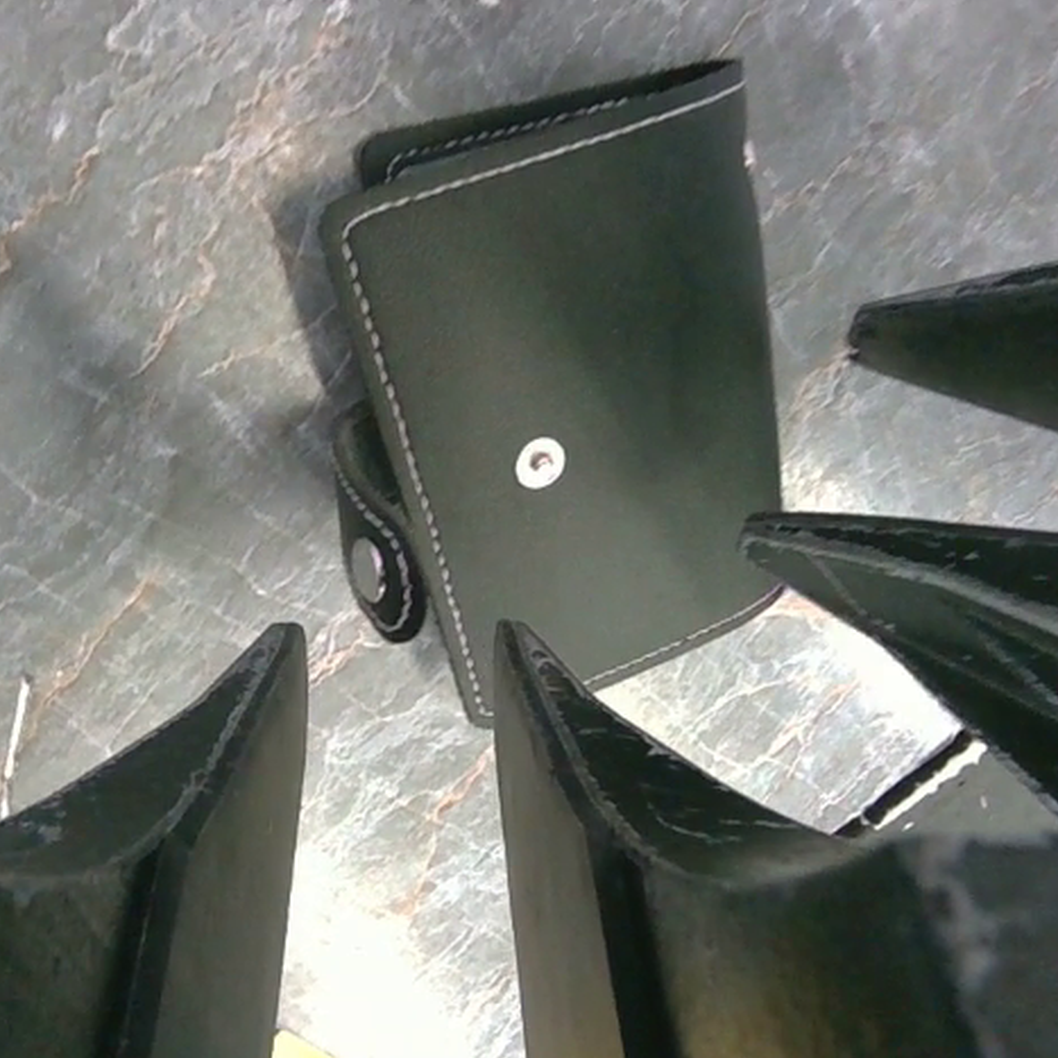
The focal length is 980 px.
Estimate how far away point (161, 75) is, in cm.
14.8
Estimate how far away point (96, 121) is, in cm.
14.7
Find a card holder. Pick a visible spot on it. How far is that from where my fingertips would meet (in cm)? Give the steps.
Where the fingertips would meet: pixel (396, 647), depth ≈ 14.9 cm
Card holder: pixel (558, 454), depth ≈ 17.4 cm
Ahead = object depth - fingertip depth = 17.4 - 14.9 = 2.5 cm
Right of the fingertips ≈ 2.8 cm
Down from the fingertips ≈ -3.1 cm
Straight-line distance = sqrt(ahead^2 + right^2 + down^2) = sqrt(2.5^2 + 2.8^2 + (-3.1)^2) = 4.9 cm
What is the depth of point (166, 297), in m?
0.159
